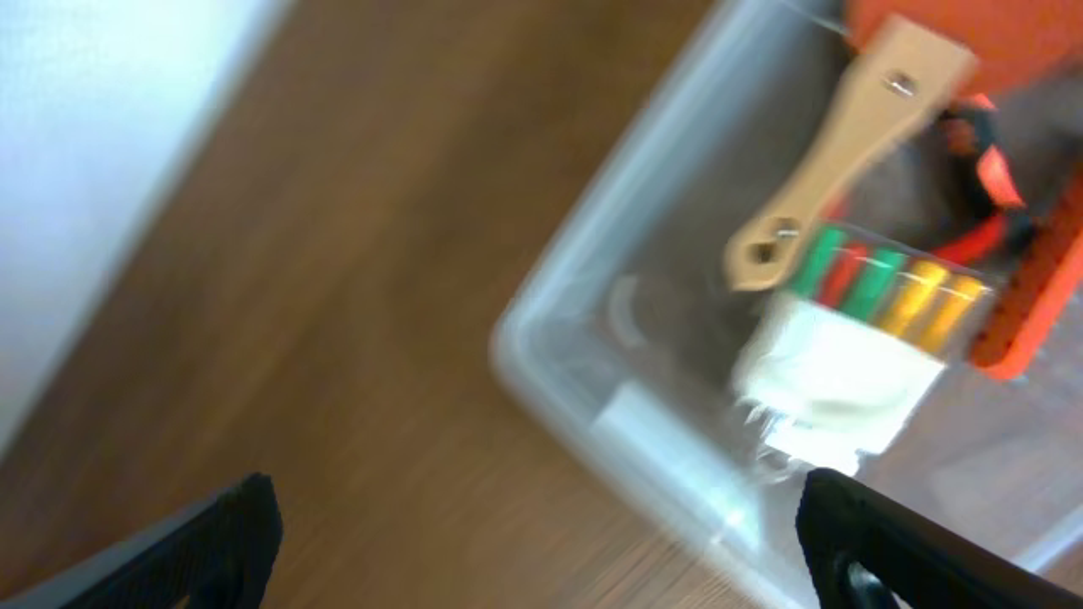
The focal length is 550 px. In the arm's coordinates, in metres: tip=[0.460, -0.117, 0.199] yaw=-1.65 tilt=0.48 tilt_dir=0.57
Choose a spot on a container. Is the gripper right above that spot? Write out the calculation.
Container: pixel (626, 327)
Going straight down, the gripper lands at: (658, 342)
Offset right in the picture ≈ -0.017 m
Offset up in the picture ≈ 0.008 m
Picture right, in the arm's axes = (cos(yaw), sin(yaw)) = (cos(-1.65), sin(-1.65)) = (-0.079, -0.997)
Picture up, in the arm's axes = (-sin(yaw), cos(yaw)) = (0.997, -0.079)
Move = offset right × picture right + offset up × picture up = -0.017 × (-0.079, -0.997) + 0.008 × (0.997, -0.079) = (0.009, 0.016) m
Target = tip + move = (0.460, -0.117) + (0.009, 0.016) = (0.469, -0.101) m
Distance to move = √(0.009² + 0.016²) = 0.018 m
Lined up (within 0.02 m)? 0.018 < 0.02, so yes
